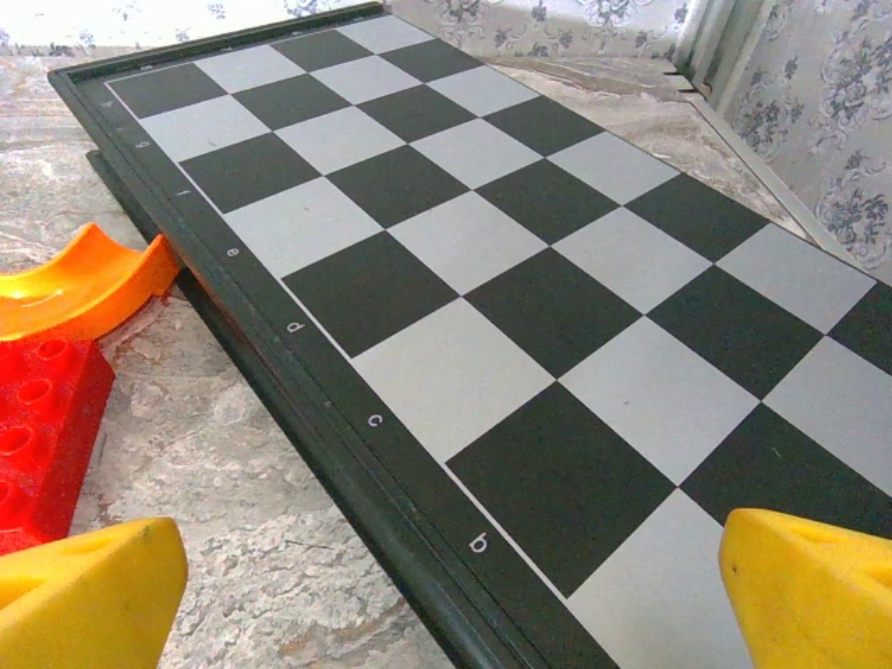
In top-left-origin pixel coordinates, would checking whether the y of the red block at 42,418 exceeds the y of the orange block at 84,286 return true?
Yes.
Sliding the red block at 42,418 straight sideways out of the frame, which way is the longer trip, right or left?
Right.
